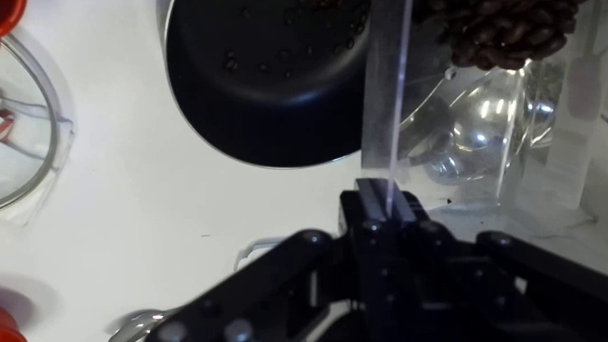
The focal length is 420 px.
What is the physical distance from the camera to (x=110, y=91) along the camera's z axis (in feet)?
1.292

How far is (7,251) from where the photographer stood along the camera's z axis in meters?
0.493

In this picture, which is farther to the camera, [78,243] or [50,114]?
[78,243]

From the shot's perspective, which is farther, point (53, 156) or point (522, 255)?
point (53, 156)

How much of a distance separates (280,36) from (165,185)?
0.751 ft

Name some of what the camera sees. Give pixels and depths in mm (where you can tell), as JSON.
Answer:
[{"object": "pot", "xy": [268, 140], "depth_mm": 415}, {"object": "clear plastic container", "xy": [596, 143]}]

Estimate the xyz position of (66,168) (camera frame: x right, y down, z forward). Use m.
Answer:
(-0.251, -0.003, 0.437)

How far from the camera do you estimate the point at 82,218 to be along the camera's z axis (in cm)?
49.6

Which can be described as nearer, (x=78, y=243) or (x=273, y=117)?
(x=273, y=117)

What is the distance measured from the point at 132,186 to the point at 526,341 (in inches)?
18.77

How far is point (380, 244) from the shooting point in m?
0.120

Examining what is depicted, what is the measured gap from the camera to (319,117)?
1.459 feet

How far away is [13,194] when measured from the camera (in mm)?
417

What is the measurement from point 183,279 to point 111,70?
39.3 cm

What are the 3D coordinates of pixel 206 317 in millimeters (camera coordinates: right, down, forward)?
(-21, 31, 89)

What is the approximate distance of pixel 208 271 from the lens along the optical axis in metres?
0.676

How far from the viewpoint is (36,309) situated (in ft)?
1.955

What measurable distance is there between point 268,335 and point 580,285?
0.256ft
